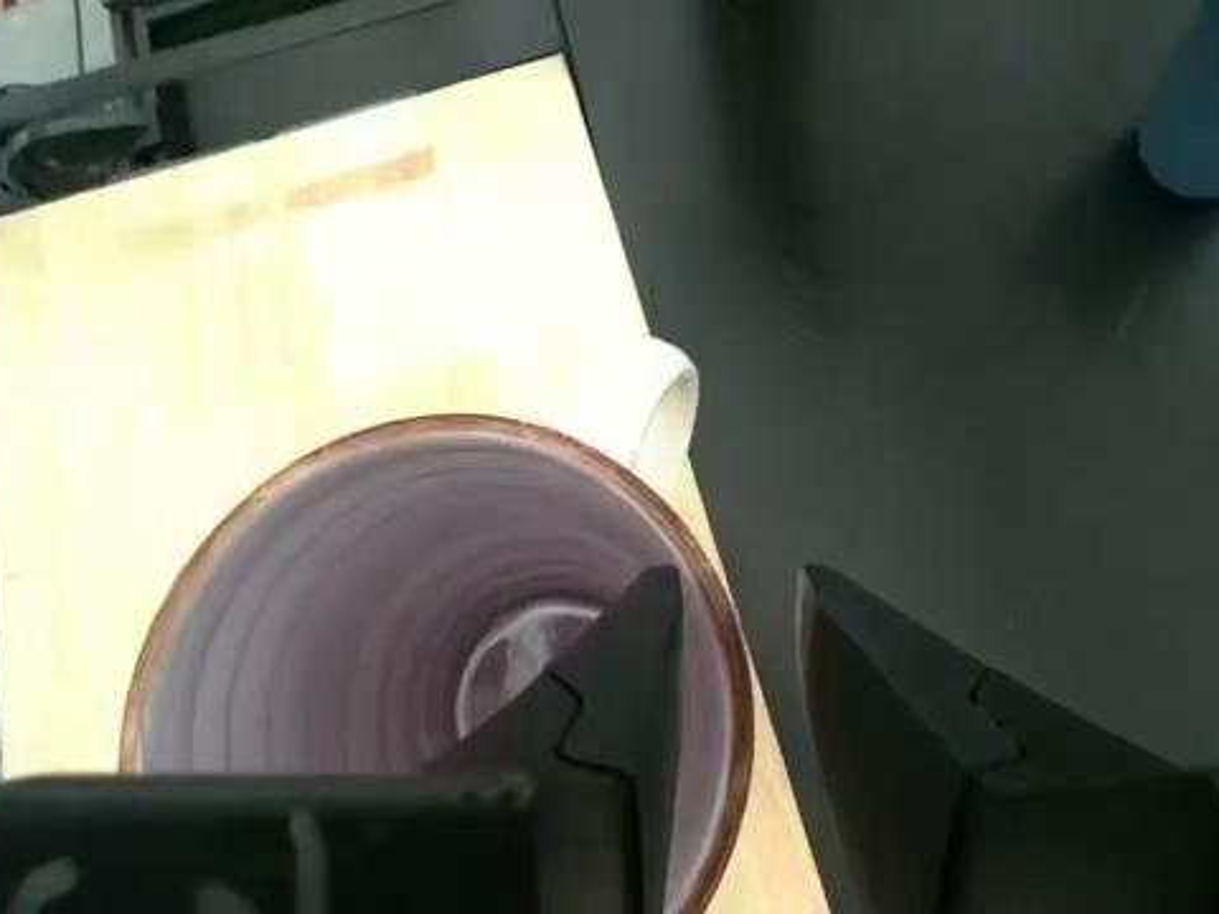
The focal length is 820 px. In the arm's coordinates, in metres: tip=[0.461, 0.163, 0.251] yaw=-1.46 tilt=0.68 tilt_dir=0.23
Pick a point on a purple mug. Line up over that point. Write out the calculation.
Purple mug: at (356, 610)
Going straight down, the gripper lands at: (751, 698)
Error right in the picture ≈ -0.068 m
Error up in the picture ≈ 0.005 m
Picture right, in the arm's axes = (cos(yaw), sin(yaw)) = (cos(-1.46), sin(-1.46)) = (0.111, -0.994)
Picture up, in the arm's axes = (-sin(yaw), cos(yaw)) = (0.994, 0.111)
Move = error right * picture right + error up * picture up = -0.068 * (0.111, -0.994) + 0.005 * (0.994, 0.111) = (-0.003, 0.068) m
Goal = tip + move = (0.461, 0.163) + (-0.003, 0.068) = (0.458, 0.231) m
Length of the move = sqrt((-0.003)^2 + 0.068^2) = 0.068 m
Lined up already (within 0.02 m)? 0.068 >= 0.02, so no
